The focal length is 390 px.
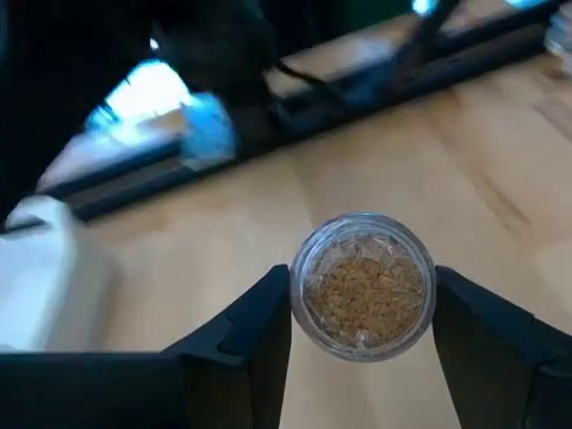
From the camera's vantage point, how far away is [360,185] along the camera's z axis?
0.370 m

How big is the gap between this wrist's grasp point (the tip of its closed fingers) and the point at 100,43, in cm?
10.8

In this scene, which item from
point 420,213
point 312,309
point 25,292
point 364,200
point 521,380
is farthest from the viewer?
point 25,292

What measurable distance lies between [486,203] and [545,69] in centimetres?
19.7

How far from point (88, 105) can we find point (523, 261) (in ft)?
0.937

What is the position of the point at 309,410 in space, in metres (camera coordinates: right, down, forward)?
(0.016, 0.132, 0.256)

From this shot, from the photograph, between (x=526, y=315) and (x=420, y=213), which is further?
(x=420, y=213)

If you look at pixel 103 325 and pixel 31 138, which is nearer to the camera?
pixel 31 138

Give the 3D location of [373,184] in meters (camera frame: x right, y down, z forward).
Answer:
(0.084, -0.029, 0.366)

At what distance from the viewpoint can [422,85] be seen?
41.9cm

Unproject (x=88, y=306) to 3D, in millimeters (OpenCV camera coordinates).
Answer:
(-168, 79, 342)

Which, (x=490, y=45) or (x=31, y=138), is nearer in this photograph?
(x=31, y=138)

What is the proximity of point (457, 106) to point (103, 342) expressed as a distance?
16.27 inches

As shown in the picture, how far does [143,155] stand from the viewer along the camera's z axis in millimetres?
486

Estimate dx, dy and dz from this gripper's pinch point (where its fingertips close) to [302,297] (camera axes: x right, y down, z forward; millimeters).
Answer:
(-15, 0, -15)

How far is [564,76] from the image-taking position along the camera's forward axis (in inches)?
14.74

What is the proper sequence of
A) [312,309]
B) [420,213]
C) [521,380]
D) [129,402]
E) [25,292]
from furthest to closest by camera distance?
[25,292] → [420,213] → [312,309] → [521,380] → [129,402]

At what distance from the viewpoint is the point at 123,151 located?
50.2cm

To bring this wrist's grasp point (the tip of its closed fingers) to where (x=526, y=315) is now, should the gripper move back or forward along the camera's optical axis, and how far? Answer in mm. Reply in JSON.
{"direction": "back", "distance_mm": 36}

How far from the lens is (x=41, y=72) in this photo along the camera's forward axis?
0.384ft

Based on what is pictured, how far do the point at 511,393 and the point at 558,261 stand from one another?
253mm

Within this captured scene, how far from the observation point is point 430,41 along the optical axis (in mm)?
431

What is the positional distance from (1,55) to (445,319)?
0.444 feet

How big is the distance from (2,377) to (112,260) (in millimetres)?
403

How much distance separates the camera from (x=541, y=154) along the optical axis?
0.323 meters

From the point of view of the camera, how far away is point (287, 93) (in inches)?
18.56

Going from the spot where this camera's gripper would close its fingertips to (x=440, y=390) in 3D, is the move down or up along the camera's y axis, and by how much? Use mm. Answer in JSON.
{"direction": "down", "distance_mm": 92}
